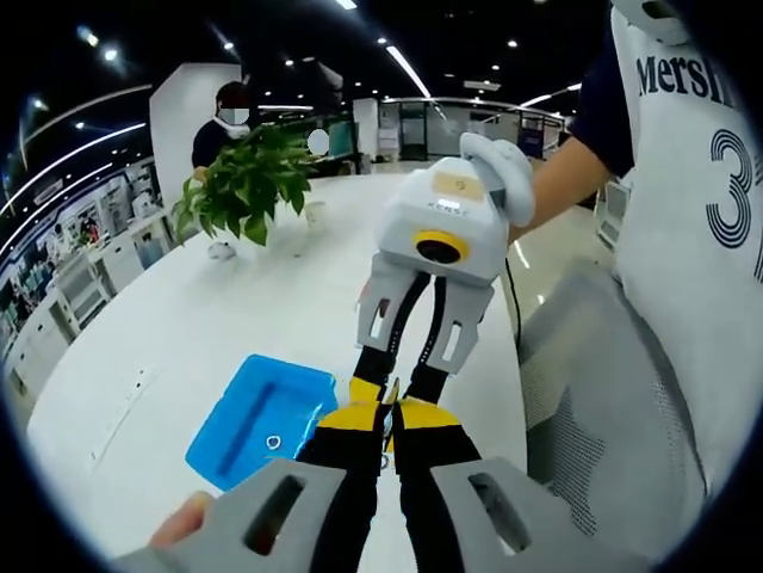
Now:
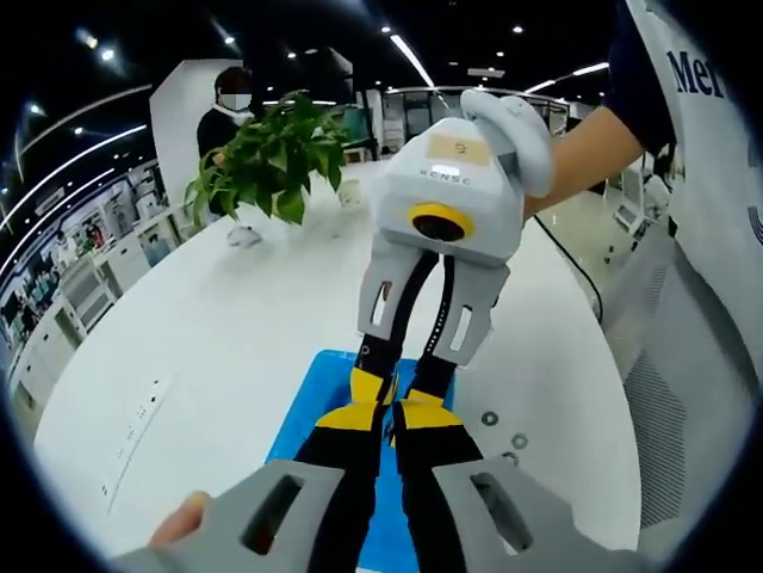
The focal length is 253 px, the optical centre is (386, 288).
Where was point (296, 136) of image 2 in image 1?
[261, 168]
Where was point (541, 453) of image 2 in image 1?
hidden
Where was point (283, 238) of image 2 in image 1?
[253, 254]
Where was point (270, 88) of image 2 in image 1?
[267, 93]
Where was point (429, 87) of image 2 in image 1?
[426, 98]
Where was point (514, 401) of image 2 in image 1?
hidden
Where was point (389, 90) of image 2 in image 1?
[385, 99]
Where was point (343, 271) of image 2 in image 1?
[294, 289]
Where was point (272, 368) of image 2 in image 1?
[226, 366]
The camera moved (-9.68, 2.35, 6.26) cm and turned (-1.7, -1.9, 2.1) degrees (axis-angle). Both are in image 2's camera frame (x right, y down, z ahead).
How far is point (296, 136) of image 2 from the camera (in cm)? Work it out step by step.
Match in image 1: (261, 168)
Lens distortion: too large to triangulate
Depth ≈ 39.4 cm
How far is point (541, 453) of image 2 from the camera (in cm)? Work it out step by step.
Match in image 1: hidden, so can't triangulate
Depth ≈ 15.9 cm
